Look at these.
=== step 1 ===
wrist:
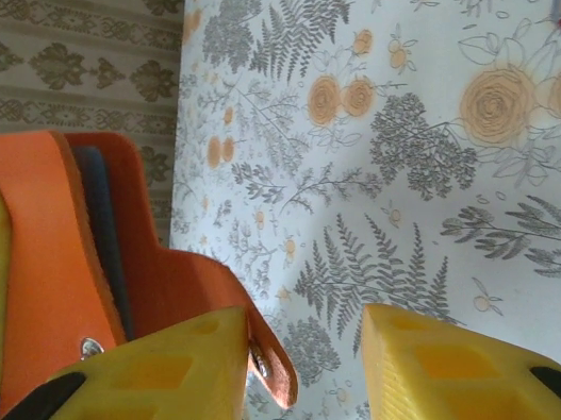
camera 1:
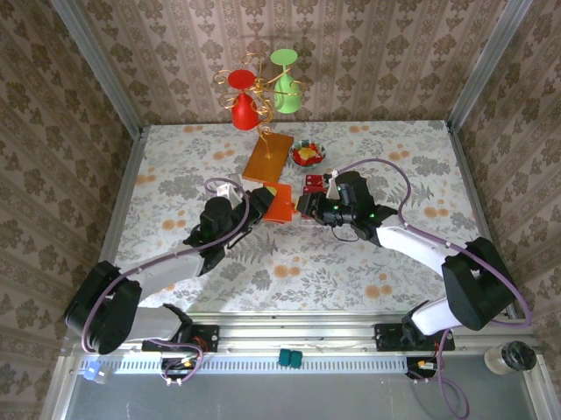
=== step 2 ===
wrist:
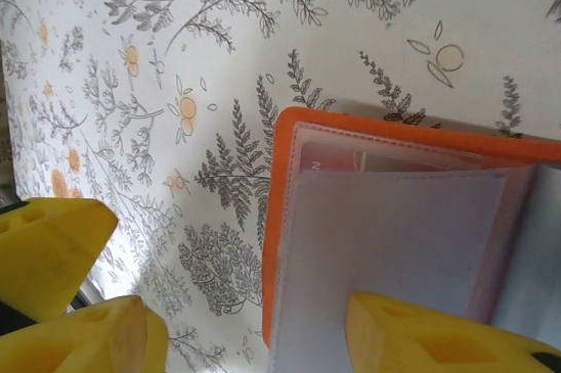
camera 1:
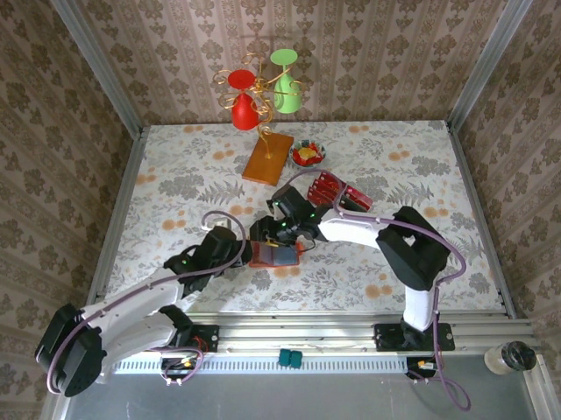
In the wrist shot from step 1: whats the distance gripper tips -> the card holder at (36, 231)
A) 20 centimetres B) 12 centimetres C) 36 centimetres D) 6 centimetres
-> D
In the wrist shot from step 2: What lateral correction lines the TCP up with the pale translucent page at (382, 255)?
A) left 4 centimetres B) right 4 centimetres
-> B
